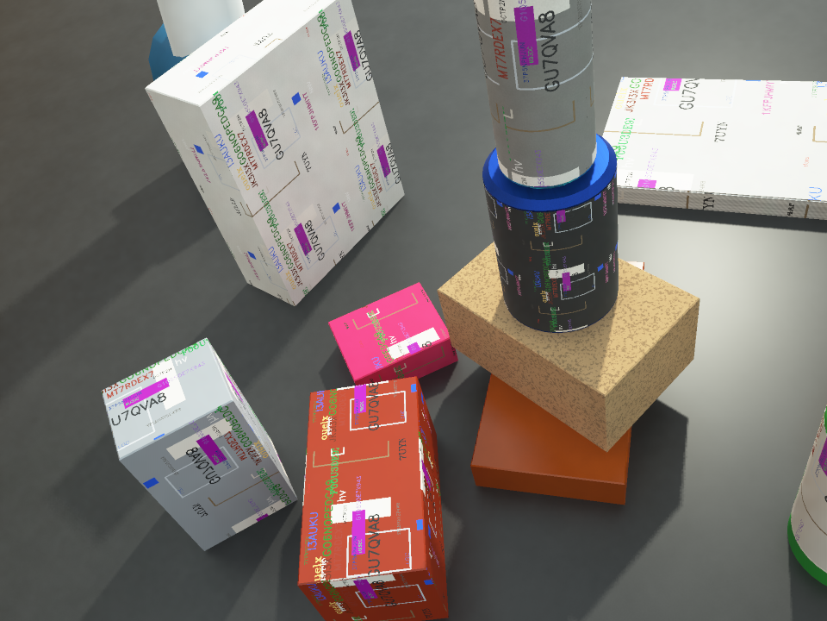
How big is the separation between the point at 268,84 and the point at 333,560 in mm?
340

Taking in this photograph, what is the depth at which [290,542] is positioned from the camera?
53.4cm

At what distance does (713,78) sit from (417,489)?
1.805 feet

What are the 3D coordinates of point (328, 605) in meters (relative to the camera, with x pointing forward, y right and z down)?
(0.457, -0.050, 0.174)

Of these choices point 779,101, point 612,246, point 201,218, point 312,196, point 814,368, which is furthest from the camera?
point 201,218

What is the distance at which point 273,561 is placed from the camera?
0.53 metres

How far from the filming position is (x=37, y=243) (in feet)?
2.71

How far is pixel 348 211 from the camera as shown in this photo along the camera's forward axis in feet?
2.28

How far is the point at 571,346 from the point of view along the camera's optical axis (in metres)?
0.48

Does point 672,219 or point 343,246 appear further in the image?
point 343,246

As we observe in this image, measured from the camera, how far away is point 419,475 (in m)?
0.46

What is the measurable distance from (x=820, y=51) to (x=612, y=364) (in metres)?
0.51

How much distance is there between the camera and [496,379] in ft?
1.82

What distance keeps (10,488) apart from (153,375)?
22.3 cm

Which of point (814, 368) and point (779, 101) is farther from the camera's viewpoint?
point (779, 101)

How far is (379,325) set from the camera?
1.994 feet

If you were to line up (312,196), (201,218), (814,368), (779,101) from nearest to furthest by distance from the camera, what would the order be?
(814,368), (312,196), (779,101), (201,218)

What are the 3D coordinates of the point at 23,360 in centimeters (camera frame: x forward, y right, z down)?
(70.9, -35.6, 4.6)

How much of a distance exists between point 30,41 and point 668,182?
3.243 ft

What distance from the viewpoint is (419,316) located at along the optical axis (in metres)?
0.61

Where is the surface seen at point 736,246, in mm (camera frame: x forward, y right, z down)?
(627, 261, -52)

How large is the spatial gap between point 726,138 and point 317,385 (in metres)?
0.42

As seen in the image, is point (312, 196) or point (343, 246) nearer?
point (312, 196)
